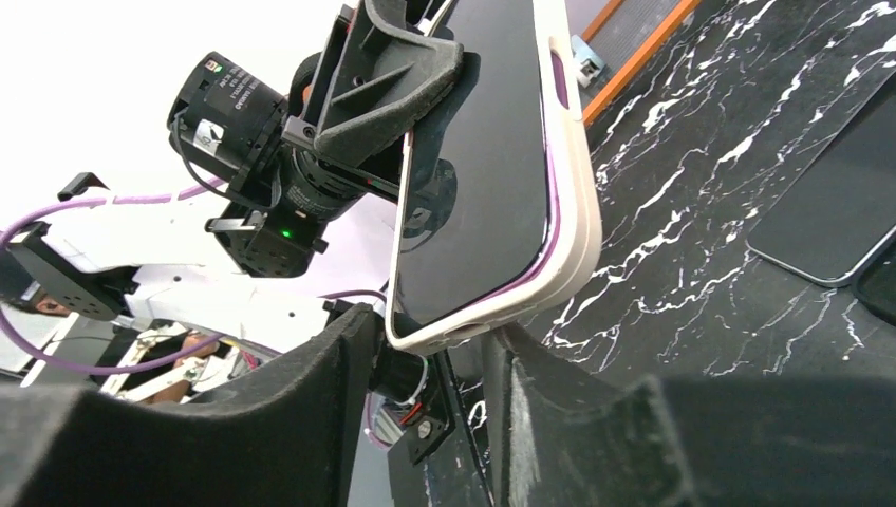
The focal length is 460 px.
Prompt: Looking at the image, how far left or right of the fingertips is the phone case near [561, 277] (m)?
Response: 0.029m right, more or less.

